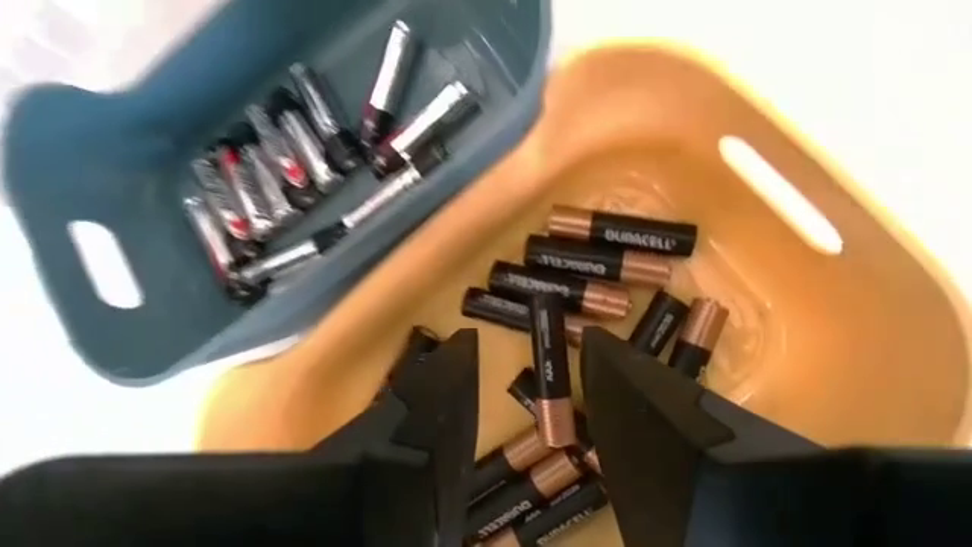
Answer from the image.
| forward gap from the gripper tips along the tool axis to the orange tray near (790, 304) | 2.4 centimeters |
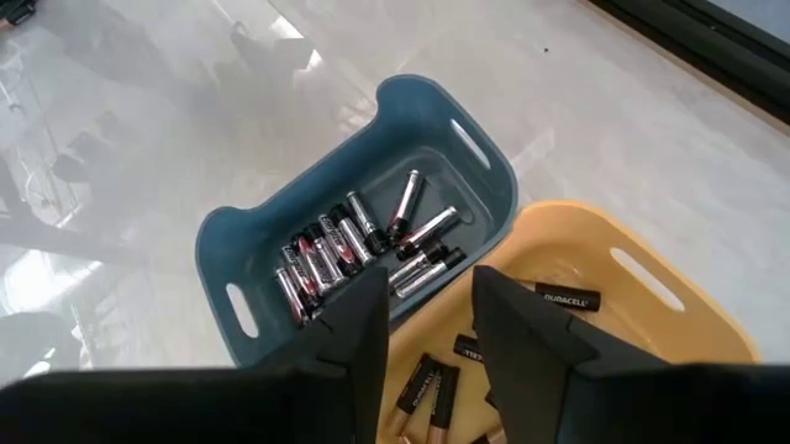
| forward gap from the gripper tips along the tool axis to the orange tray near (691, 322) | 3.2 centimeters |
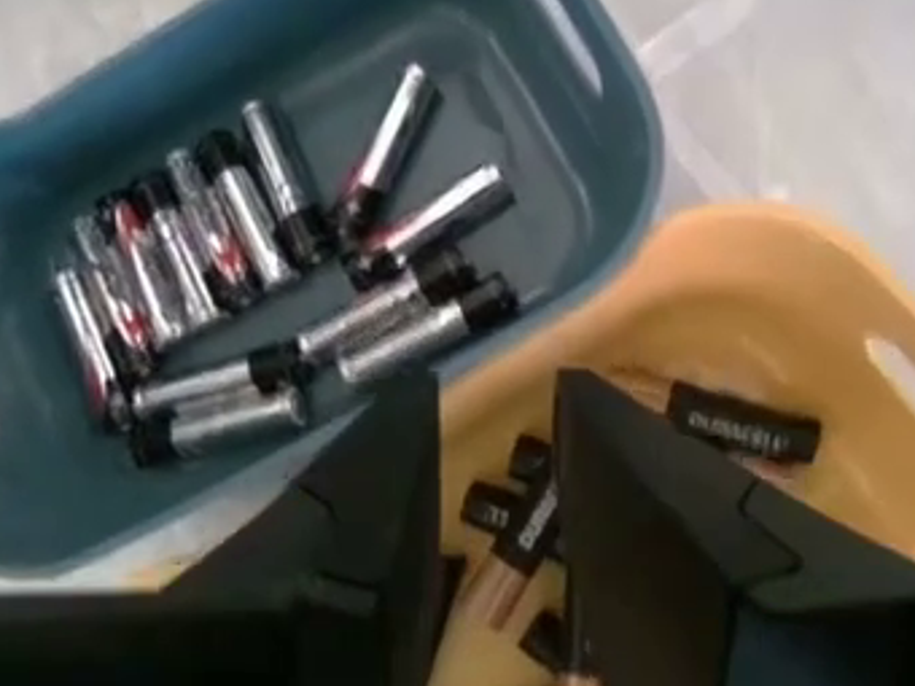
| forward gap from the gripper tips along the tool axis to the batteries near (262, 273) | 10.1 centimeters |
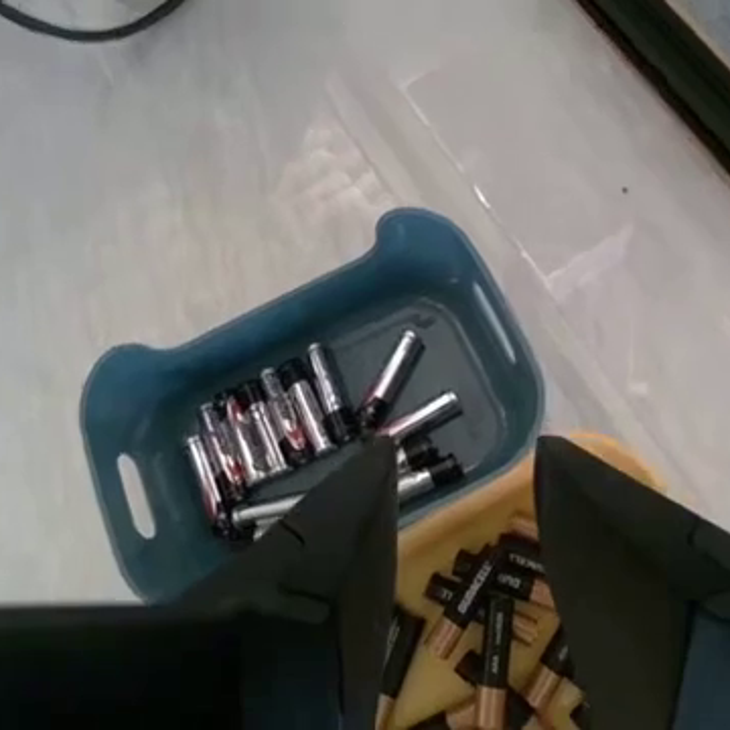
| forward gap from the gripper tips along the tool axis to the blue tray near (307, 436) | 15.0 centimeters |
